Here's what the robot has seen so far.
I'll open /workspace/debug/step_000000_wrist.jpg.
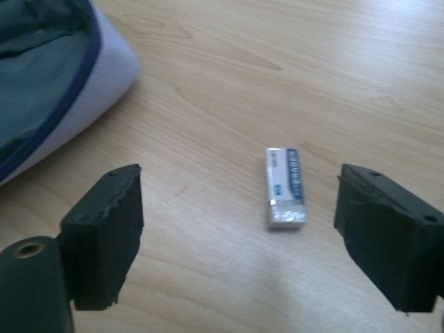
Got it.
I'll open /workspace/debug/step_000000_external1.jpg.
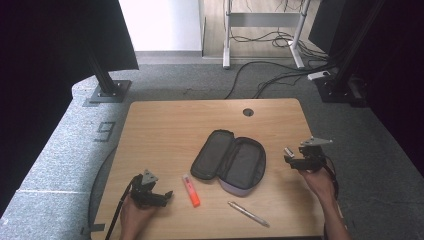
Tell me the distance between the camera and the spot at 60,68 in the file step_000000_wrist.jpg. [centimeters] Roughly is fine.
~19 cm
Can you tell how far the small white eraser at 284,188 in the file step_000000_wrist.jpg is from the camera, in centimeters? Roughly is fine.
~16 cm
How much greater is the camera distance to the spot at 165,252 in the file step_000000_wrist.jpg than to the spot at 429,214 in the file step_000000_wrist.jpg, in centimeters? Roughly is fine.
~8 cm
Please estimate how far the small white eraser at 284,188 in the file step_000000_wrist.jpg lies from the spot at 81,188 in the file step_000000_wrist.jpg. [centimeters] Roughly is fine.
~11 cm
